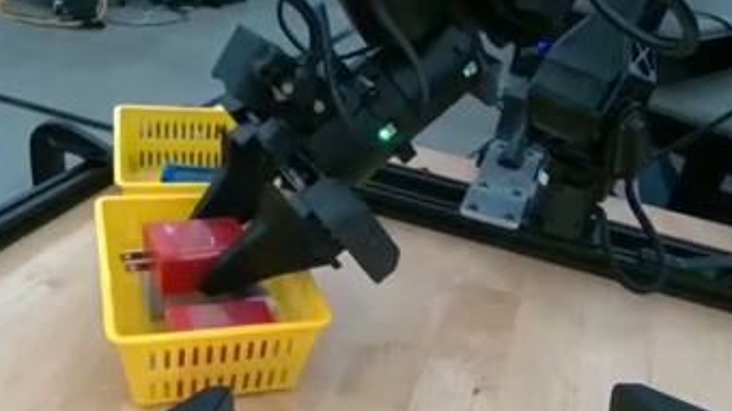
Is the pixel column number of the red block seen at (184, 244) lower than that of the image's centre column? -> Yes
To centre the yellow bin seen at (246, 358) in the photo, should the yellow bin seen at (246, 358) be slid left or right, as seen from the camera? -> Right
